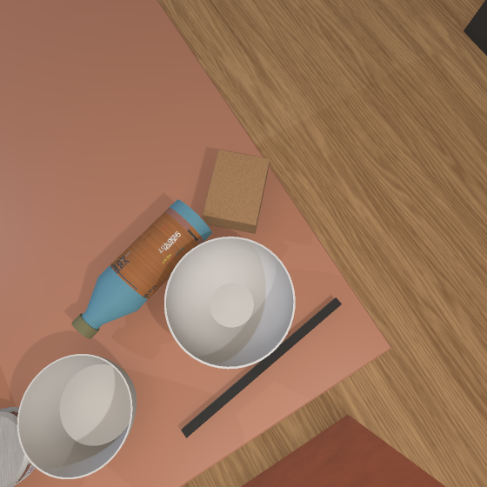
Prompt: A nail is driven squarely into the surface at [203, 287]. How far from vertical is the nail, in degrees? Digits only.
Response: 40

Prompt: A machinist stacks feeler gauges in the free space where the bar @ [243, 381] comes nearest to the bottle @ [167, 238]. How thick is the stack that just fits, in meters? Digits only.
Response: 0.14

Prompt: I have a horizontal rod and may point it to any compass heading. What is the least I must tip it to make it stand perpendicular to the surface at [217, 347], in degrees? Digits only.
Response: 41

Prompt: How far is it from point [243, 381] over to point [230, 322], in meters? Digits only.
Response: 0.07

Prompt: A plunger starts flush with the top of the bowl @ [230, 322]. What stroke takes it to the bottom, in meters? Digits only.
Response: 0.07

